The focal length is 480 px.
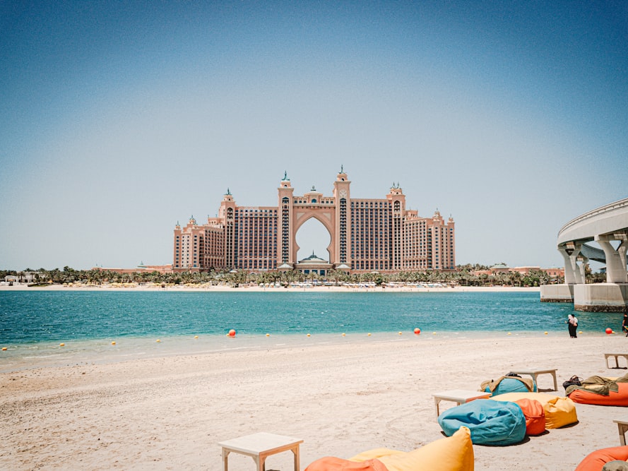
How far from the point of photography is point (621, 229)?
3455 cm

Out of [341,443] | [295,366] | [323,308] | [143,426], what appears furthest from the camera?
[323,308]

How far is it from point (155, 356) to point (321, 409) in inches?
407

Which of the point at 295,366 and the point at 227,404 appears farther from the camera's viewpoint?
the point at 295,366

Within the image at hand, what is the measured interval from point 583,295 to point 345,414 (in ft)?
129

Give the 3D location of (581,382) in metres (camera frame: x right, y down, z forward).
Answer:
(4.37, 2.41, 7.83)

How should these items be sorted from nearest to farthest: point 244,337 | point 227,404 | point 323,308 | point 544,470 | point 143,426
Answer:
point 544,470 → point 143,426 → point 227,404 → point 244,337 → point 323,308

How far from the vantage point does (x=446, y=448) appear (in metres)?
3.80

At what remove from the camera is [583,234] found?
135 feet

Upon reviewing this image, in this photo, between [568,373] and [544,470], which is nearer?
[544,470]

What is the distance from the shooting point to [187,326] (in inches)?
1173

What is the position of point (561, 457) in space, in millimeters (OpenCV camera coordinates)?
(2688, 2406, 5192)

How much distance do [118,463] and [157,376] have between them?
21.6 ft

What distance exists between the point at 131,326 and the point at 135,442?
2538 centimetres

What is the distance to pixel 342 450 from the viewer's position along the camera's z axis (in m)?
5.59

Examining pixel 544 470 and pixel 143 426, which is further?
pixel 143 426

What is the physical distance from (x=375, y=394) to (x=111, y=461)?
15.6ft

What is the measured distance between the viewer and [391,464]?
12.7 feet

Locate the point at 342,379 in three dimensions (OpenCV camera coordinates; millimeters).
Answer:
(637, 3170, 10530)

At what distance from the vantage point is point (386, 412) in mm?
7389

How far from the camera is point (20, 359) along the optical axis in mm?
16366

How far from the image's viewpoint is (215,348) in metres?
18.6

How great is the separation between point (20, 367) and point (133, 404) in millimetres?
8149
